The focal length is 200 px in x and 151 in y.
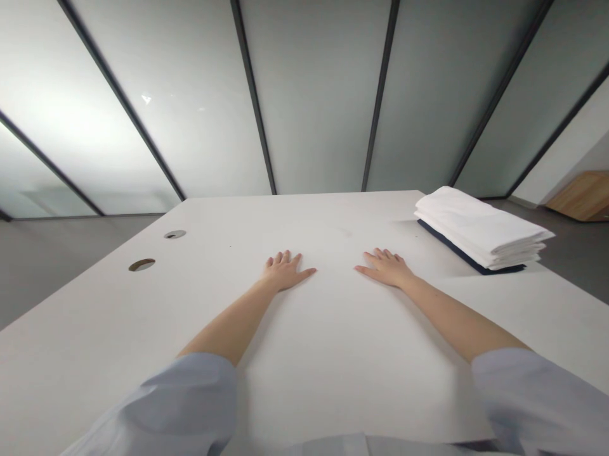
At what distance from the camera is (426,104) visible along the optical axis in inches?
63.47

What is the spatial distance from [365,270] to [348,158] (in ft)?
5.916

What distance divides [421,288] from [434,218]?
31.8 centimetres

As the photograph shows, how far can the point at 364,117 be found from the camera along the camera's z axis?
1.645 metres

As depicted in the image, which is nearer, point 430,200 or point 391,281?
point 391,281

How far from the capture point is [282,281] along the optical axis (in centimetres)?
44.7

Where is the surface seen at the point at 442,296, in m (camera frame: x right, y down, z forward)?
(0.265, 0.174, 0.360)

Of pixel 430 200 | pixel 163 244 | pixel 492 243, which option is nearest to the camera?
pixel 492 243

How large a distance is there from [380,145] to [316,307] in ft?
6.860

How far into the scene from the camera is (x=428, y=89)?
1.542 metres

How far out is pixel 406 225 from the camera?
0.681 m

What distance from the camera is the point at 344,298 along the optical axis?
41.6cm

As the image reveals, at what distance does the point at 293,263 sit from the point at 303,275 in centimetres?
6.0

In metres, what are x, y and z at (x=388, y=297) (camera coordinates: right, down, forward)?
(0.181, 0.197, 0.408)

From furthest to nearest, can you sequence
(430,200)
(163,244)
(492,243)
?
(163,244), (430,200), (492,243)

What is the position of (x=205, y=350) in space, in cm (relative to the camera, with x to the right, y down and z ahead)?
(-14.9, 24.8, 30.8)

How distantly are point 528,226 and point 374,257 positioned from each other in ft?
1.099

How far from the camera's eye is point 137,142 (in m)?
1.888

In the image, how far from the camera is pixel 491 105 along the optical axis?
158.3 cm

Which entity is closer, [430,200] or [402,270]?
[402,270]

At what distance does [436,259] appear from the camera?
526 millimetres

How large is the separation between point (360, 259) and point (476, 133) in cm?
235.6
